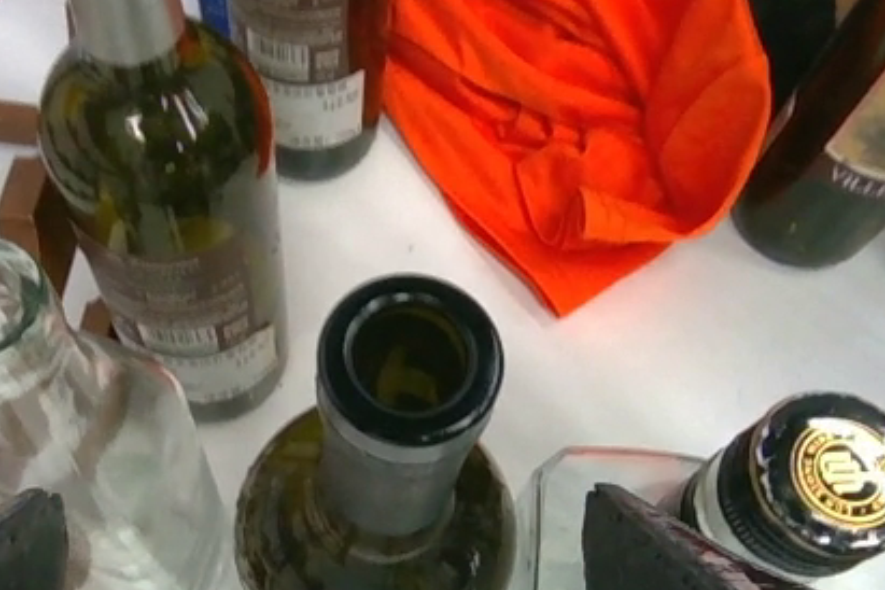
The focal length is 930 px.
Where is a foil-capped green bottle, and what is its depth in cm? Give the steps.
Location: (158, 173)
Edge pixels: (38, 153), (270, 136)
Apparent span = √((270 − 38)² + (153 − 136)²) = 233 px
Real span ≈ 7.1 cm
Distance from the camera = focal length × real span ÷ apparent span = 930 × 7.1 ÷ 233 = 28.3 cm
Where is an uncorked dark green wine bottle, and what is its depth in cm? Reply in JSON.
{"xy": [386, 520], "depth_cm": 18.4}
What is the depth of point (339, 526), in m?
0.208
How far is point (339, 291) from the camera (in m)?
0.477
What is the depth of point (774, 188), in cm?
45.4
